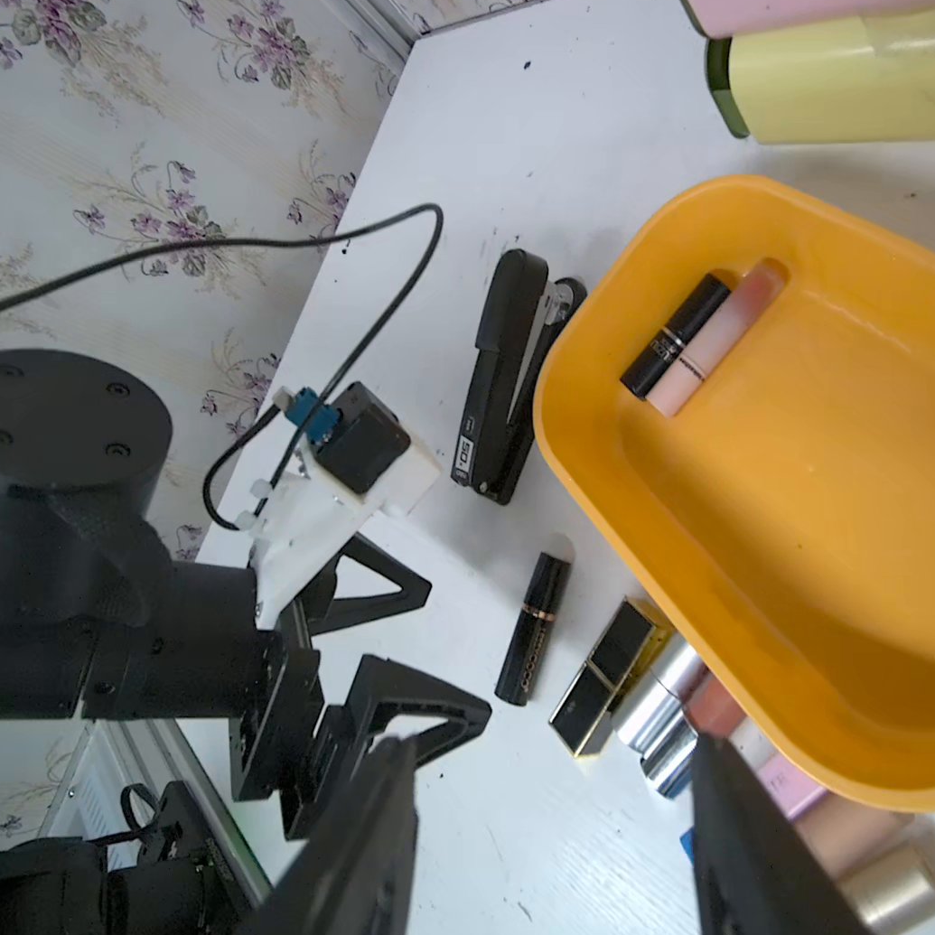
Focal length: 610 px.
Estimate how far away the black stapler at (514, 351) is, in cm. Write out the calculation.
Real size ≈ 14.1 cm
Opposite edges: (467, 486), (546, 264)
Size in pixels = √((546 - 467)² + (486 - 264)²) = 236 px
Depth = focal length · real size / size in pixels = 610 · 14.1 / 236 = 36.4 cm
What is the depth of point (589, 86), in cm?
48.6
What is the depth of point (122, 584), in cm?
20.4
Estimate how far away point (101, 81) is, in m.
0.562
